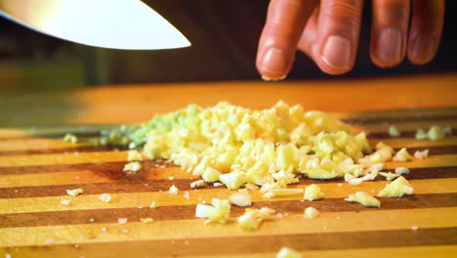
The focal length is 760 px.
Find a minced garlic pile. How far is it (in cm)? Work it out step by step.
Pixel: (261, 154)
Edge pixels: (67, 140), (425, 157)
Size in the image = sqrt((425 - 67)^2 + (157 - 140)^2) = 358 px
Physical size: about 15.0 cm
Depth = focal length * physical size / size in the image = 760 * 15.0 / 358 = 31.8 cm
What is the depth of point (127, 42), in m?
0.296
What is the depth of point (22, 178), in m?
0.313
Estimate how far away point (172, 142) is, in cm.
33.6
